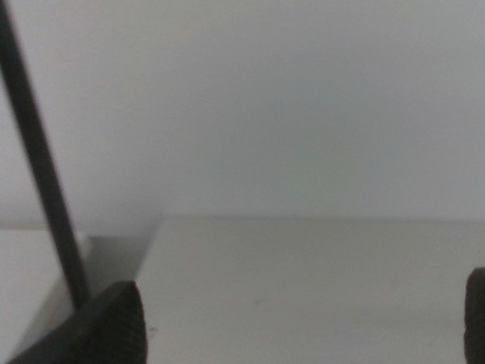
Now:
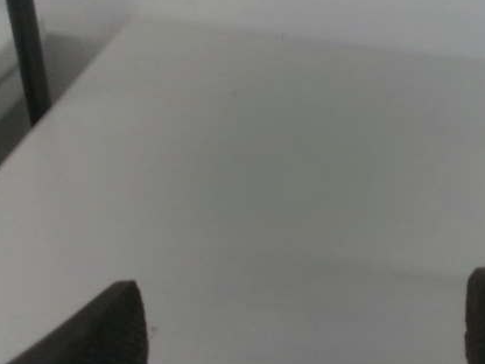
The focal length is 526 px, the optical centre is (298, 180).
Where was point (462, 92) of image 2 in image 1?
[461, 263]
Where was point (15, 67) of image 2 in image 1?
[70, 293]
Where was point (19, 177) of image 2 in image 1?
out of view
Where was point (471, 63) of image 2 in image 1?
[468, 223]
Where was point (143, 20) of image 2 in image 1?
[174, 219]
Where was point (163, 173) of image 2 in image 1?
out of view
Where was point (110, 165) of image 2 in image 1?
out of view
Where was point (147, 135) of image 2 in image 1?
out of view
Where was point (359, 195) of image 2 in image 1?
out of view
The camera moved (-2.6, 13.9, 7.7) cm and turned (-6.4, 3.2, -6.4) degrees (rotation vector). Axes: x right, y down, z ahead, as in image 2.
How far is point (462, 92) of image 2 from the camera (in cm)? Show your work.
Same point in image 1: (461, 263)
Lens distortion: small
Corrected for the turn = (461, 263) rotated by (6.4, -3.2, 6.4) degrees = (421, 218)
Parallax in y = 218 - 92 = 126 px
Pixels from centre = 218 - 180 = 38 px
Depth = (focal length * move down - pixels from centre * move ahead) / parallax = (526 * 13.9 - 38 * 7.7) / 126 = (7311.4 - 292.6) / 126 = 7018.8 / 126 = 55.7 cm
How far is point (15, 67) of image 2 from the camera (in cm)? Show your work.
Same point in image 1: (70, 293)
Lens distortion: small
Corrected for the turn = (70, 293) rotated by (6.4, -3.2, 6.4) degrees = (30, 207)
Parallax in y = 207 - 67 = 140 px
Pixels from centre = 207 - 180 = 27 px
Depth = (focal length * move down - pixels from centre * move ahead) / parallax = (526 * 13.9 - 27 * 7.7) / 140 = (7311.4 - 207.9) / 140 = 7103.5 / 140 = 50.7 cm
